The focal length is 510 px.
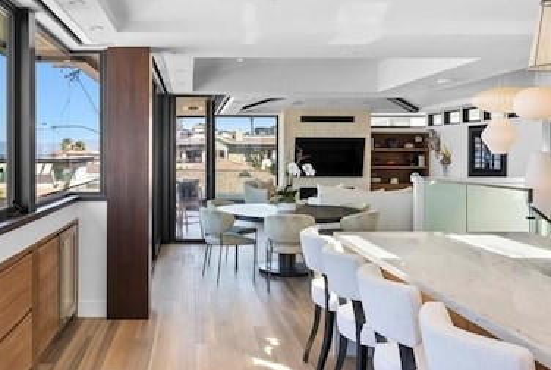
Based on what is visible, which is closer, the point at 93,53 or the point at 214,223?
the point at 93,53

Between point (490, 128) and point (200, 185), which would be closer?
point (490, 128)

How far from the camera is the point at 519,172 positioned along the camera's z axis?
10263 mm

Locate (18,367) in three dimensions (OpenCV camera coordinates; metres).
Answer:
(-1.52, 1.08, 2.88)

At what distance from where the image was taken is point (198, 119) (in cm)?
871

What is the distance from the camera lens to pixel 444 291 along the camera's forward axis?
2.20 metres

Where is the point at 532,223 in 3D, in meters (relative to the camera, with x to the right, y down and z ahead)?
(2.98, 0.45, 6.61)

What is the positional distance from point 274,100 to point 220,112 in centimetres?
108

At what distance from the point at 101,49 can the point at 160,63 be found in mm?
1044

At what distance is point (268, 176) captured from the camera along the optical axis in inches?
394

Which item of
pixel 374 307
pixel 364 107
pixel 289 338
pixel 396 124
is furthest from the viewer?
pixel 396 124

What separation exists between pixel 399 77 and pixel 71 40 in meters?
4.81

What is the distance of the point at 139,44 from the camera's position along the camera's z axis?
4.38 metres

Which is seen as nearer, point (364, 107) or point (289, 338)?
point (289, 338)

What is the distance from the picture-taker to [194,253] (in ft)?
24.8

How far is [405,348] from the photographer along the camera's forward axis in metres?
2.15

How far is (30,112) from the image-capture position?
3477mm

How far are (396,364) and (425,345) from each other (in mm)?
669

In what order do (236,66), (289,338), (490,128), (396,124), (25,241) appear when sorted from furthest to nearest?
(396,124)
(236,66)
(490,128)
(289,338)
(25,241)

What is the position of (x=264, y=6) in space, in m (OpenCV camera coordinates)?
(-0.10, -1.41, 4.05)

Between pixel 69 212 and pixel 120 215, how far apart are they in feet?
1.52

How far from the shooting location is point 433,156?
13.5 meters

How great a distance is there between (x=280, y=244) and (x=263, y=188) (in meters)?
3.23
